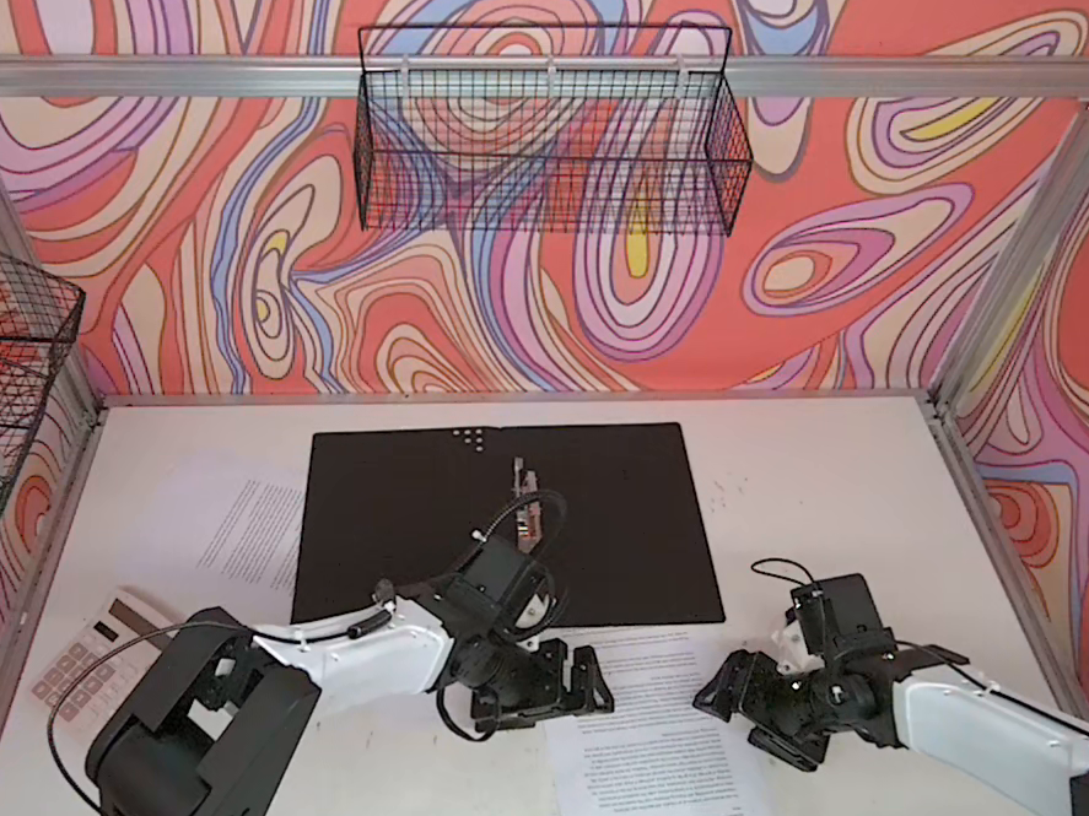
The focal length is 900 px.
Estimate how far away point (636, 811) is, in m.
0.88
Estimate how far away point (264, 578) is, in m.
1.05
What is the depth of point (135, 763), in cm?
51.3
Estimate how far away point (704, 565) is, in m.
1.06
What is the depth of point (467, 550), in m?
1.08
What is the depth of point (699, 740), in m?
0.93
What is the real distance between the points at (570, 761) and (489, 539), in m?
0.28
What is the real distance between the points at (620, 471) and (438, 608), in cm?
50.5
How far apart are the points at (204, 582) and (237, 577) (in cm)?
3.9
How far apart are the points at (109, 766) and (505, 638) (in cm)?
38.2
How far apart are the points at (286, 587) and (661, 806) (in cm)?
47.4
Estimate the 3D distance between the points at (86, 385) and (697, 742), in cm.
91.1
